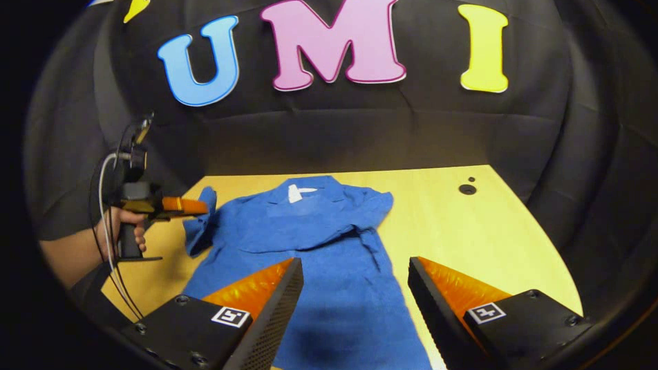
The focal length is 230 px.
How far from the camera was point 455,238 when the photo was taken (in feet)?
1.329

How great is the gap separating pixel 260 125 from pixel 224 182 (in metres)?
0.314

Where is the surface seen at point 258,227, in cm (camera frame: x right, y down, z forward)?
(-18.3, 12.8, 54.9)

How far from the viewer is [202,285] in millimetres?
353

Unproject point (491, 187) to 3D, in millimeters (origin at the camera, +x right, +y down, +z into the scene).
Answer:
(477, 17, 529)

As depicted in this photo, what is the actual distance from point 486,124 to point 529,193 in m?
0.463

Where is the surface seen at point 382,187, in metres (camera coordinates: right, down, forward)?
(0.156, 0.008, 0.632)

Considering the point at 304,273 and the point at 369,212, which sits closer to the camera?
the point at 304,273

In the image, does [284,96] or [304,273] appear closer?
[304,273]

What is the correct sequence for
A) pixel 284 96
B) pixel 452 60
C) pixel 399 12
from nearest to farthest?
pixel 399 12 → pixel 452 60 → pixel 284 96

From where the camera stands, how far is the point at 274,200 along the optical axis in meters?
0.664

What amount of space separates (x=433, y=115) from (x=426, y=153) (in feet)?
0.478

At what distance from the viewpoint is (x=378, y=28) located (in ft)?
1.318

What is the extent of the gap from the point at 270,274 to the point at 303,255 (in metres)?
0.310

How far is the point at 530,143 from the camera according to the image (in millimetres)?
526

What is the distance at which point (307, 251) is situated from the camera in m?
0.431

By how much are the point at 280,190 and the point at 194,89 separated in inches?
19.61

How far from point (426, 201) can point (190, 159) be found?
917 millimetres

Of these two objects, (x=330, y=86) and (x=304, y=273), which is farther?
(x=330, y=86)

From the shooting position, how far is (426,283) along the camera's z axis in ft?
0.336

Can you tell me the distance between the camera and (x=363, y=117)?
595 mm

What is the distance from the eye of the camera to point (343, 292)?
33.2 centimetres

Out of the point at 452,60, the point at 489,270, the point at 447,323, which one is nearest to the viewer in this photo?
the point at 447,323
